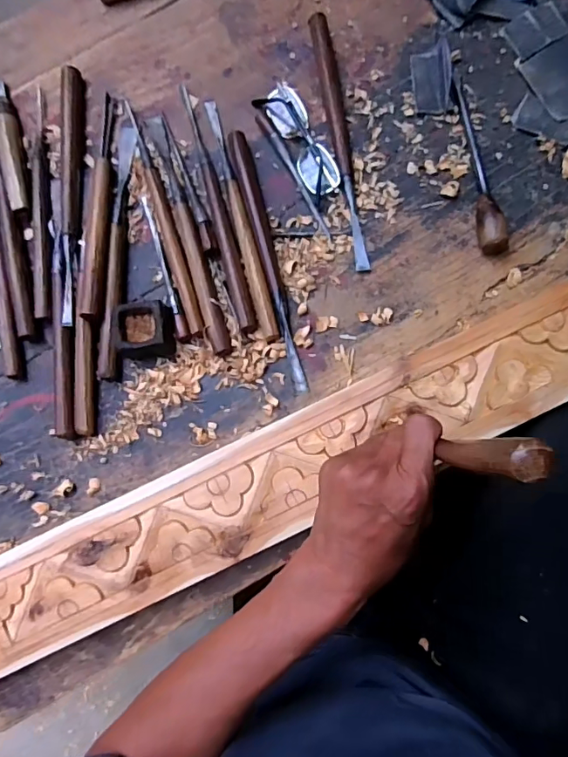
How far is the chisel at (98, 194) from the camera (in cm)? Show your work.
Endpoints: (110, 95), (88, 320)
Real size ≈ 21.6 cm
Size in the image = √((110 − 88)² + (320 − 95)²) = 226 px
Focal length ≈ 500 px
Depth = focal length × real size / size in the image = 500 × 21.6 / 226 = 47.8 cm
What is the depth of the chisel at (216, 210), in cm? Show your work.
Endpoints: (185, 87), (249, 334)
Real size ≈ 24.4 cm
Size in the image = √((249 − 185)² + (334 − 87)²) = 255 px
Depth = focal length × real size / size in the image = 500 × 24.4 / 255 = 47.8 cm
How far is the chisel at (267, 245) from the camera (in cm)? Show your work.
Endpoints: (235, 130), (305, 393)
Real size ≈ 26.0 cm
Size in the image = √((305 − 235)² + (393 − 130)²) = 272 px
Depth = focal length × real size / size in the image = 500 × 26.0 / 272 = 47.8 cm
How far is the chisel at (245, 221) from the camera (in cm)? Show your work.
Endpoints: (211, 101), (272, 340)
Real size ≈ 23.5 cm
Size in the image = √((272 − 211)² + (340 − 101)²) = 247 px
Depth = focal length × real size / size in the image = 500 × 23.5 / 247 = 47.6 cm
